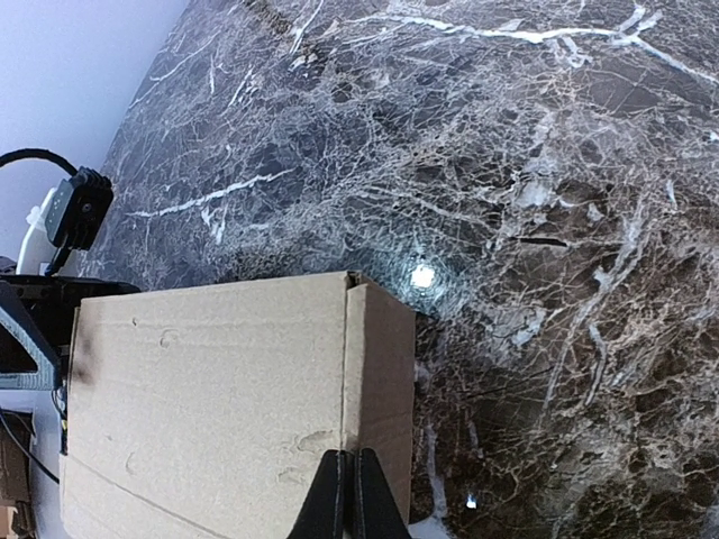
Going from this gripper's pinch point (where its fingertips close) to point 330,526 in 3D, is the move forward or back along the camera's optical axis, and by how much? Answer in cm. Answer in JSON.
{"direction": "back", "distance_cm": 3.3}

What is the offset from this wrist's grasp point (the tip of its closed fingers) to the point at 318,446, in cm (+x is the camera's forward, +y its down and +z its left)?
(0.3, -0.4, 0.9)

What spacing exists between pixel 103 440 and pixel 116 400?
0.024 meters

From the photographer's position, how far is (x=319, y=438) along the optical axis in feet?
0.320

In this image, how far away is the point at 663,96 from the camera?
0.103 metres

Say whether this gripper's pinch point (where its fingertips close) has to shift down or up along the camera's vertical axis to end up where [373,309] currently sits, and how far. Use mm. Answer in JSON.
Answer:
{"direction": "up", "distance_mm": 41}

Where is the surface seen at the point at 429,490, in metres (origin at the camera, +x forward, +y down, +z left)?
(0.124, 0.081, -0.030)

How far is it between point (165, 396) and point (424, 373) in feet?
0.323

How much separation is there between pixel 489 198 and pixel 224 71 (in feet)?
1.015

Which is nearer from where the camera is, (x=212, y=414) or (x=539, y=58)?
(x=212, y=414)

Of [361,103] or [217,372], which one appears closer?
[217,372]

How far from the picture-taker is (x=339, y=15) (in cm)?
24.0

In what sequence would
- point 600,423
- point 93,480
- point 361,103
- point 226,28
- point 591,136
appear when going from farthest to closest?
1. point 226,28
2. point 361,103
3. point 93,480
4. point 591,136
5. point 600,423

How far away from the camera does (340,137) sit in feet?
0.658

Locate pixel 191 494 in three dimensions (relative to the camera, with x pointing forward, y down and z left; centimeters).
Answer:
(11.2, 7.9, 5.5)

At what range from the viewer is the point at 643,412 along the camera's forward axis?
0.090 metres

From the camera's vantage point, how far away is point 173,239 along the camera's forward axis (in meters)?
0.290

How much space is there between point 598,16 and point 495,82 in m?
0.064

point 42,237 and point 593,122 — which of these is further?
point 42,237

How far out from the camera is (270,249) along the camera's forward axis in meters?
0.210

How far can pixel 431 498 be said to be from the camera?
0.123m

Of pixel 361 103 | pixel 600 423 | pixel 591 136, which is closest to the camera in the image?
pixel 600 423

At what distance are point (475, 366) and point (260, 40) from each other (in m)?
0.325

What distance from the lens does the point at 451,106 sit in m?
0.162

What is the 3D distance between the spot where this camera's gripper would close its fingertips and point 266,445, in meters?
0.027

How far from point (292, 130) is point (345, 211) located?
0.081 m

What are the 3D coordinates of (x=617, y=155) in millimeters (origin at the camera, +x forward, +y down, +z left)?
(113, -42, -98)
